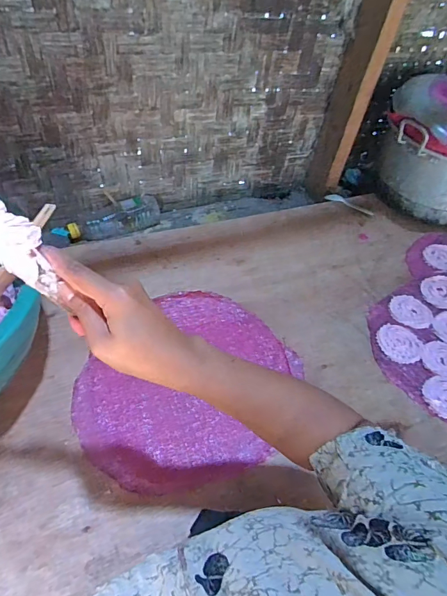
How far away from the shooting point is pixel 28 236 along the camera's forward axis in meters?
0.30

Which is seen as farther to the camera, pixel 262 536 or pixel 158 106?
pixel 158 106

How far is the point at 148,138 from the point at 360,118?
0.49m

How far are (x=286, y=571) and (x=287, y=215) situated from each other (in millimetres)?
831

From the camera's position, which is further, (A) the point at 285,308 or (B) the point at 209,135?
(B) the point at 209,135

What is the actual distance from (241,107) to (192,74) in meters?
0.14

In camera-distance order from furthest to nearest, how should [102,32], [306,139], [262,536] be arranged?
[306,139], [102,32], [262,536]

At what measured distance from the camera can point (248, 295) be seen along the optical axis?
812mm

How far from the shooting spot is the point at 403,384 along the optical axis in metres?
0.70

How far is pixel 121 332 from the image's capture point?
315 millimetres

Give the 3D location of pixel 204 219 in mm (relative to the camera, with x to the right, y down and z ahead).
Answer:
(-51, -213, 1088)

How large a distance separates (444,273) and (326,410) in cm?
60.6

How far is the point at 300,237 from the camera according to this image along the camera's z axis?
924 millimetres

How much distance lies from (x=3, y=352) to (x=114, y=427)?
0.659 ft

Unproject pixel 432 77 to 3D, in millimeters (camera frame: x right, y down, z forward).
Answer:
(461, -485, 882)

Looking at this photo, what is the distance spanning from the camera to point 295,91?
3.143 ft

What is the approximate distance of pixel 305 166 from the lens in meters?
1.14

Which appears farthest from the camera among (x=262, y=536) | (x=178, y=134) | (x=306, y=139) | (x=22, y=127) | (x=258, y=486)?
(x=306, y=139)

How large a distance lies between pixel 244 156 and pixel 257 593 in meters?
0.97

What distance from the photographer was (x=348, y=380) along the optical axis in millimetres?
700

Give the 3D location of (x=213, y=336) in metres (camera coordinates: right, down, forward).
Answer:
(-0.018, 0.071, 0.735)

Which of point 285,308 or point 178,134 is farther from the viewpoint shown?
point 178,134

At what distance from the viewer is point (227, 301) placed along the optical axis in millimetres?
790
